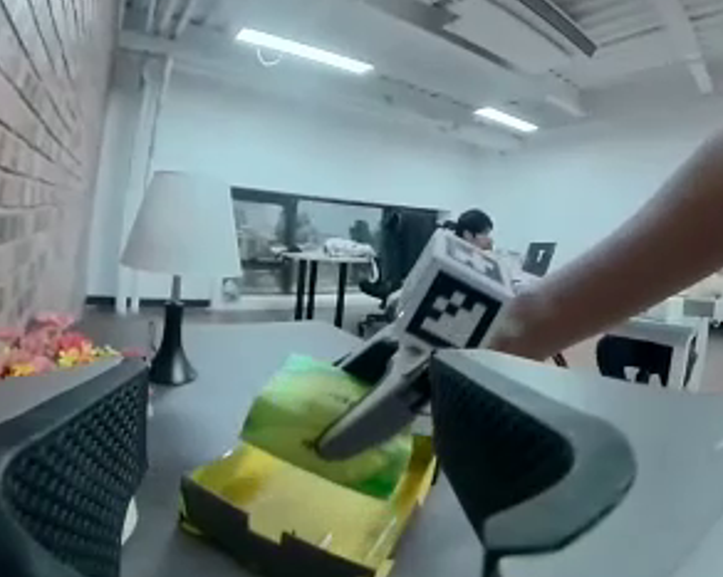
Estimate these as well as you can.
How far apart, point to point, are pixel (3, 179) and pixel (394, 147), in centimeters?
436.3 centimeters.
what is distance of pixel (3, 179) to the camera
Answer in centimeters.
37.7 centimeters.
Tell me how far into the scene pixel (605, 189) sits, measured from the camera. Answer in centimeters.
396.9 centimeters.
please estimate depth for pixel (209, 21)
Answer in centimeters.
258.3 centimeters.
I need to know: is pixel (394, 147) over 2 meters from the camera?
Yes.
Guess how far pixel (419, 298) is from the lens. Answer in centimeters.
26.7 centimeters.
